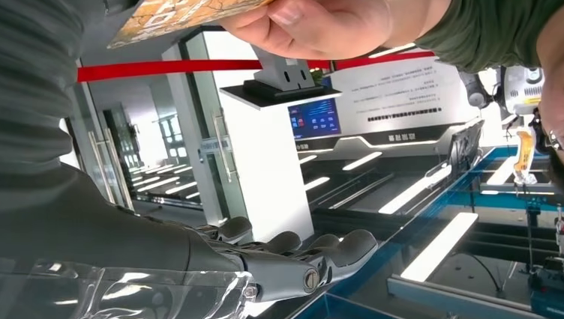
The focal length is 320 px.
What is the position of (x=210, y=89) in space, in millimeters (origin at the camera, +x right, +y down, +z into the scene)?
(-767, -753, 3499)

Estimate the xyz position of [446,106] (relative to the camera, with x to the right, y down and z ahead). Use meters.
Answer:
(3.760, -1.209, 7.284)

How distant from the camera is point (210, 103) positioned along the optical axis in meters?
3.573

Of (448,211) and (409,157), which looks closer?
(448,211)

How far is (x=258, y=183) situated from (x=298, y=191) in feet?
2.309

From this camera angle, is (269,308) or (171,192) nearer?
(269,308)

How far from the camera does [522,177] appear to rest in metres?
1.627

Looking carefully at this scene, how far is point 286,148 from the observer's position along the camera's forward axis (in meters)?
4.065

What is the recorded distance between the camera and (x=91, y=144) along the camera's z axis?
108.88 inches

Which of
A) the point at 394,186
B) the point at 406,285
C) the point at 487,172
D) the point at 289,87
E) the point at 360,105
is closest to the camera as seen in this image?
the point at 289,87

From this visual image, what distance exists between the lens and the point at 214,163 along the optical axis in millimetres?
3967

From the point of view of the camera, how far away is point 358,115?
8775mm

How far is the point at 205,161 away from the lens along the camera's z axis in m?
4.065

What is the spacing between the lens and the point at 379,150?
8497 mm

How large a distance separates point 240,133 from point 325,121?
218.55 inches

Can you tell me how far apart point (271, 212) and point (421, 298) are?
191.6 cm

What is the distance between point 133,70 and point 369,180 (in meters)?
6.806
